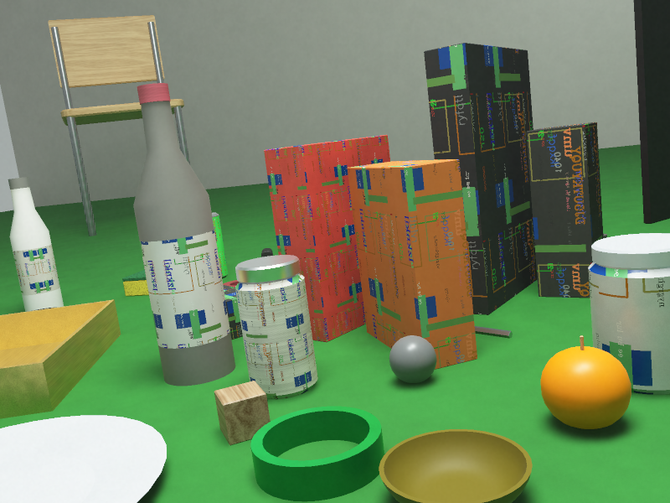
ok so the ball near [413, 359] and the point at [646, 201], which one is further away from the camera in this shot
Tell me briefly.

I think the point at [646, 201].

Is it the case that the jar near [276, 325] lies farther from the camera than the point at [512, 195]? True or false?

false

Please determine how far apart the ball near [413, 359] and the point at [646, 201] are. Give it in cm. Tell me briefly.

31.0 cm

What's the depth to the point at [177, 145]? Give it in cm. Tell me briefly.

It's about 64.7 cm away.

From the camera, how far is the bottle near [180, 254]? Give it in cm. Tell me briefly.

It's about 63.1 cm away.

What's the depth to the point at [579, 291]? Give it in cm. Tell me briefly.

That's 78.5 cm.

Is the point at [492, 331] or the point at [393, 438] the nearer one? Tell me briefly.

It's the point at [393, 438].

